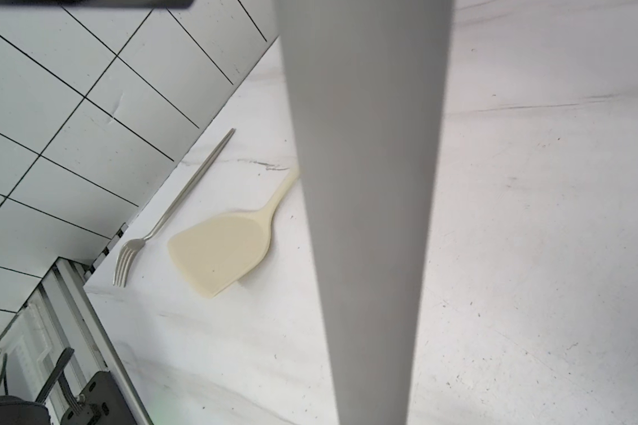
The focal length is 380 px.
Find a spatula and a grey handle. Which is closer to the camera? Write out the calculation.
Spatula: at (215, 251), depth ≈ 38.3 cm
Grey handle: at (215, 152), depth ≈ 47.4 cm
Comparison: 38.3 < 47.4
Answer: spatula
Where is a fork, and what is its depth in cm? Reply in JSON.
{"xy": [133, 246], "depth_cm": 46.7}
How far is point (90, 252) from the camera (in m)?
0.555
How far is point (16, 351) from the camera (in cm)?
49.5
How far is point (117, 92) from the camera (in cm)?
48.3
